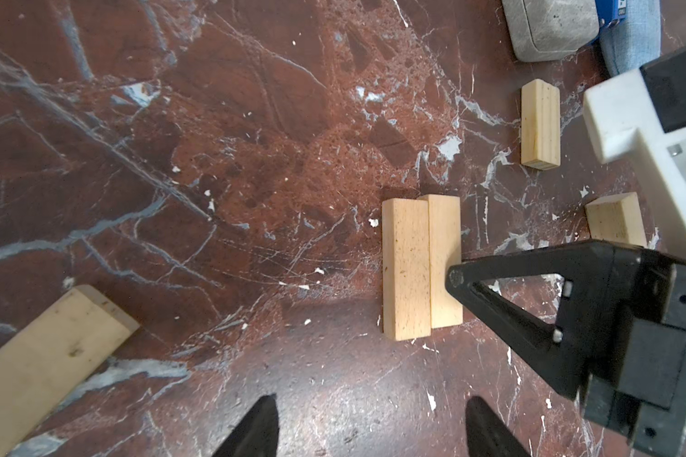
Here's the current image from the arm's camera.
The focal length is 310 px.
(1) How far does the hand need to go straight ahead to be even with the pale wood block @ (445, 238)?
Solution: 10.8 cm
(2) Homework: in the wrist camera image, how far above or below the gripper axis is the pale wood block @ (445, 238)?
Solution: 0.4 cm up
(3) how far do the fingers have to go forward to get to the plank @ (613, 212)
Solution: 18.2 cm
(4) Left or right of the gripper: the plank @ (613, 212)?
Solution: right
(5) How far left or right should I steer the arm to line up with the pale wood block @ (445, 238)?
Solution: 4.5 cm right
